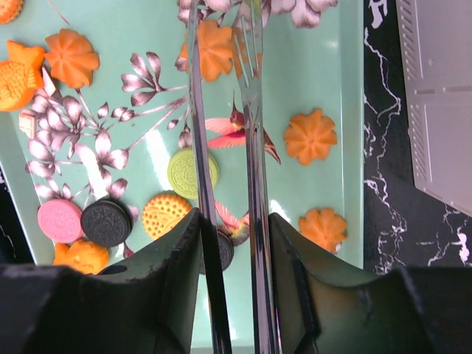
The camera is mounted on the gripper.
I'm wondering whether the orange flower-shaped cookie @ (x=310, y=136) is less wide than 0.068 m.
yes
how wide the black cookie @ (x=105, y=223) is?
roughly 0.044 m
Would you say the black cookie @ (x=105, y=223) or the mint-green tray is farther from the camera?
The black cookie is farther.
